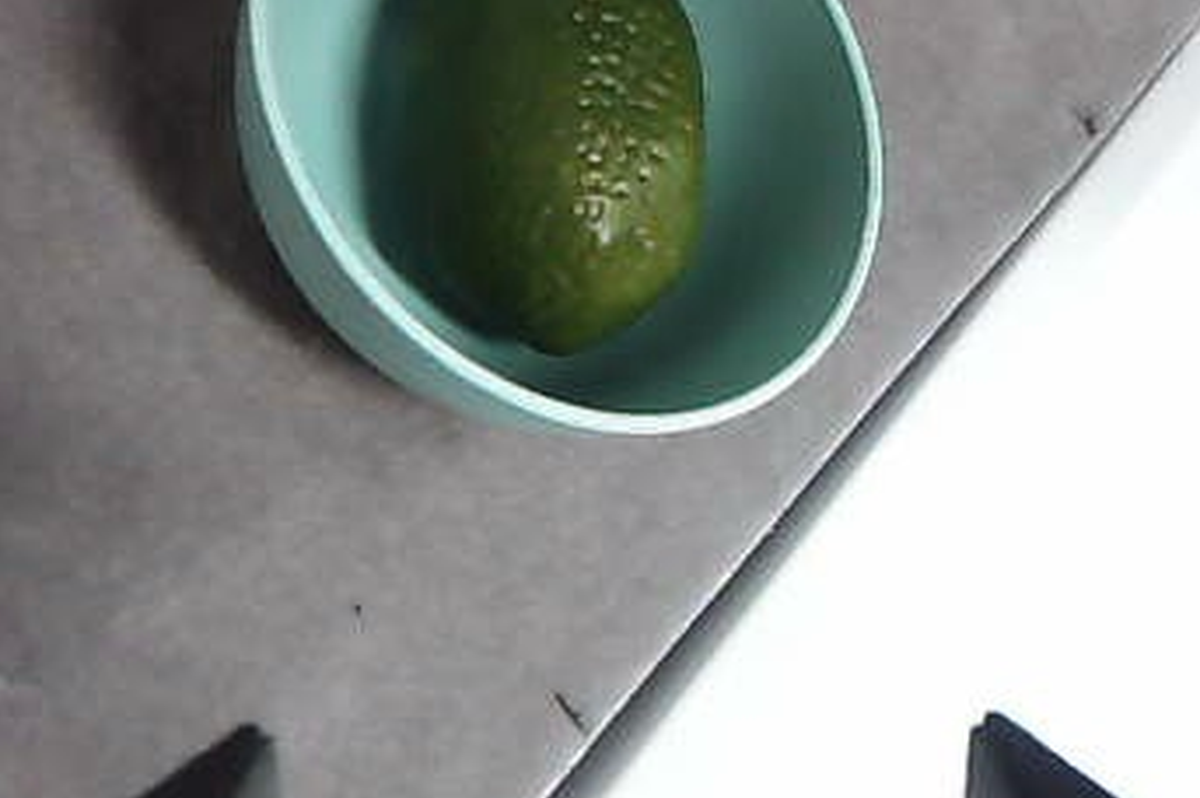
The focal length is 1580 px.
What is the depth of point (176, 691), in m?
0.258
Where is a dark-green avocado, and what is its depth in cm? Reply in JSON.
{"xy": [551, 131], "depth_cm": 26.4}
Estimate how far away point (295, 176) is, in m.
0.231
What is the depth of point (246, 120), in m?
0.246
